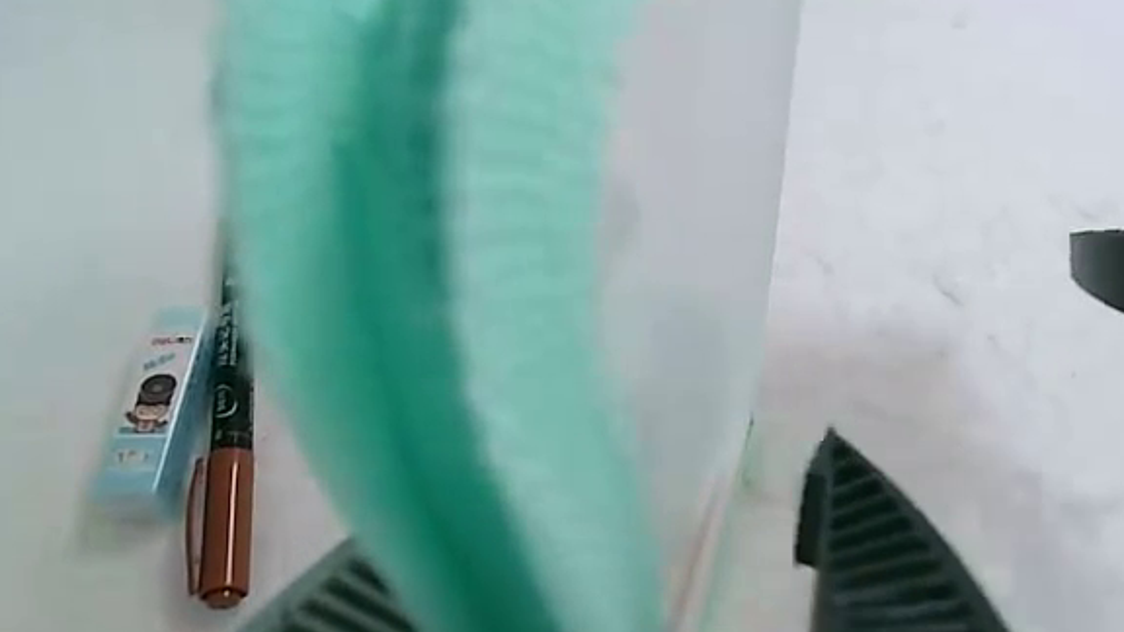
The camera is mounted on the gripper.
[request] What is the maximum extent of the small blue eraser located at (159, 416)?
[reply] 6.2 cm.
